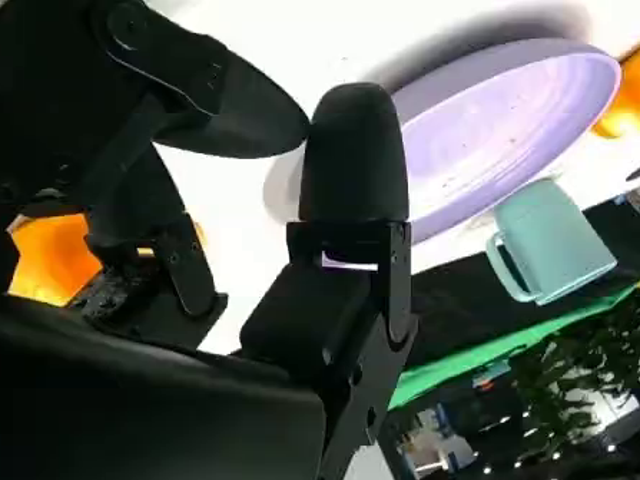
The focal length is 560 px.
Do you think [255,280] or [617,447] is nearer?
[255,280]

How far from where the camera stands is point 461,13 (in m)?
0.225

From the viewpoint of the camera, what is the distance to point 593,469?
3.660m

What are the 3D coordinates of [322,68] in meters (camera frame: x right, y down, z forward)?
(0.001, -0.066, 0.218)

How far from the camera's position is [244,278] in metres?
0.388

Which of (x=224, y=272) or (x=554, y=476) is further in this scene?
(x=554, y=476)

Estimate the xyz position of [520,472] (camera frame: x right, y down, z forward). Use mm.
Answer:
(1437, 1667, 3925)

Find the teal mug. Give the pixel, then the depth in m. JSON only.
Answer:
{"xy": [549, 242], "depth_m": 0.476}

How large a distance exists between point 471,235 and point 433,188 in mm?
215

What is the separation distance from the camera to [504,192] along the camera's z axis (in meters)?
0.389

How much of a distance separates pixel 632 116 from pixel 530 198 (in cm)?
16.2

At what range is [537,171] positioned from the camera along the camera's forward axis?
372 mm

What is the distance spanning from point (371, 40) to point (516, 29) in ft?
0.266

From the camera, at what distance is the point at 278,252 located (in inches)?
14.69

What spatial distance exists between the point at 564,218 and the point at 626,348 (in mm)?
3608

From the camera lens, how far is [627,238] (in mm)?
1080

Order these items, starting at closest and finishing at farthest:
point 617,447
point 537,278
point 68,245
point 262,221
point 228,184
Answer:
1. point 68,245
2. point 228,184
3. point 262,221
4. point 537,278
5. point 617,447

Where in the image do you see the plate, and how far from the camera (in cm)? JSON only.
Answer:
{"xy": [506, 123], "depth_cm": 33.8}

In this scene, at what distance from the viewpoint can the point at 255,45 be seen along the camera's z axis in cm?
19.1
